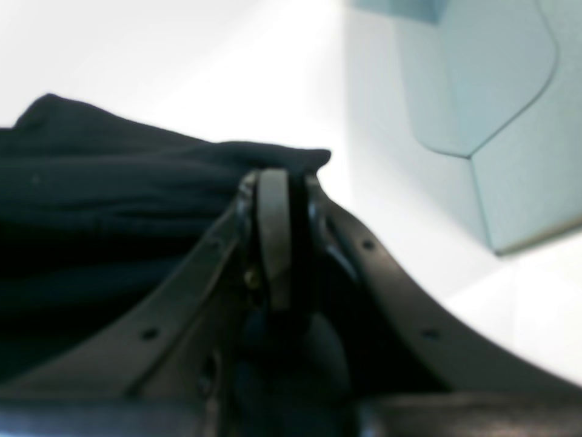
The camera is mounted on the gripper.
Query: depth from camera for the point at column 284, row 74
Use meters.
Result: 0.313 metres
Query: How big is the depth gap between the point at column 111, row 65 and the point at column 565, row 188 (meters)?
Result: 0.049 metres
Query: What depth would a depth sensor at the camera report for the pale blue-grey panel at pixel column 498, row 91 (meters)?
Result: 0.287 metres
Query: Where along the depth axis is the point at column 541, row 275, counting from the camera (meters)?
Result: 0.284 metres
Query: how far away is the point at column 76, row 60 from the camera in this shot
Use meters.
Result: 0.264 metres
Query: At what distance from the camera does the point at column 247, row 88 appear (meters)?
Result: 0.295 metres
